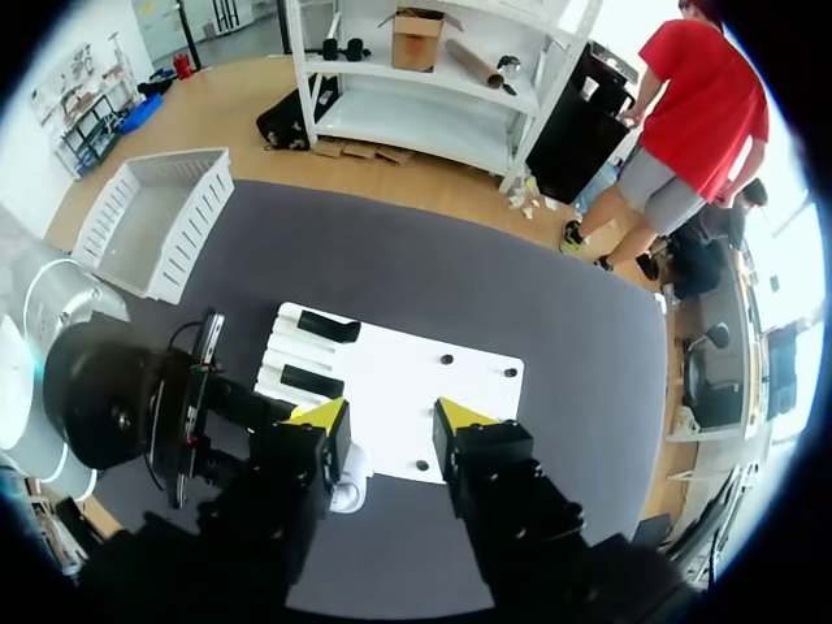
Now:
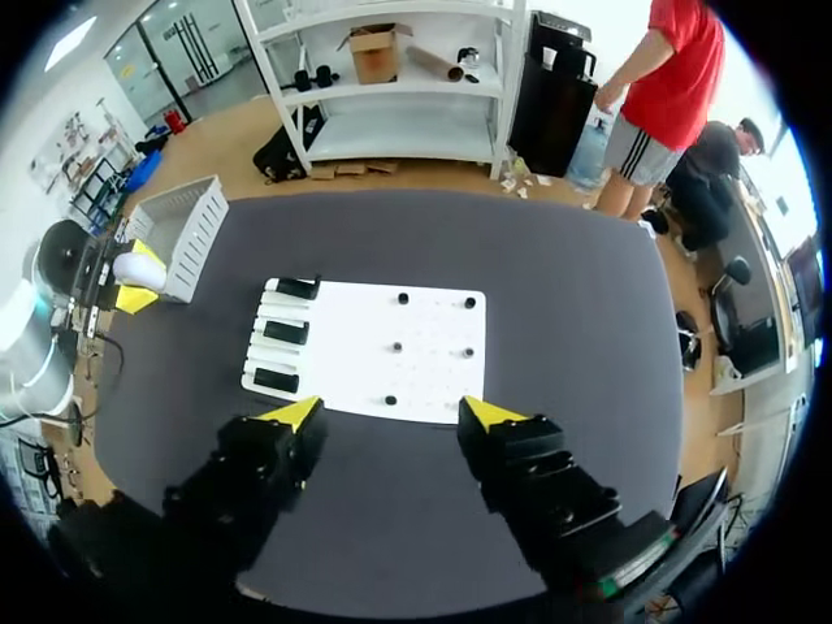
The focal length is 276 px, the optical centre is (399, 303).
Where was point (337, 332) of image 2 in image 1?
[370, 386]
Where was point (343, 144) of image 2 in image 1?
[357, 125]
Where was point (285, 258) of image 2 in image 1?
[299, 275]
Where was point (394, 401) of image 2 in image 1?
[426, 466]
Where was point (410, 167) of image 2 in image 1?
[420, 161]
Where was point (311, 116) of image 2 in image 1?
[327, 87]
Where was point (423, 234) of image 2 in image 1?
[471, 281]
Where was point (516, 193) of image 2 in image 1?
[522, 212]
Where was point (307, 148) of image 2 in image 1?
[316, 120]
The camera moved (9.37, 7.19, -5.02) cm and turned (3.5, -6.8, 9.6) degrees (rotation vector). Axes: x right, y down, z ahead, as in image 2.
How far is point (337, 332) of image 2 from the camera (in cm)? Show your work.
In image 1: (370, 386)
Lens distortion: small
Without the rotation = (370, 386) rotated by (-3.5, 6.8, -9.6) degrees = (418, 405)
Disparity in x = 418 - 337 = 81 px
Pixels from centre = 418 - 399 = 19 px
Depth = (focal length · move right - pixels from centre · move ahead) / disparity = (276 · 9.37 - 19 · (-5.02)) / 81 = (2586.12 - (-95.38)) / 81 = 2681.5 / 81 = 33.1 cm
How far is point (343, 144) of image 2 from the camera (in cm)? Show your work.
In image 1: (357, 125)
Lens distortion: too large to triangulate
Depth by eye ≈ 141.1 cm
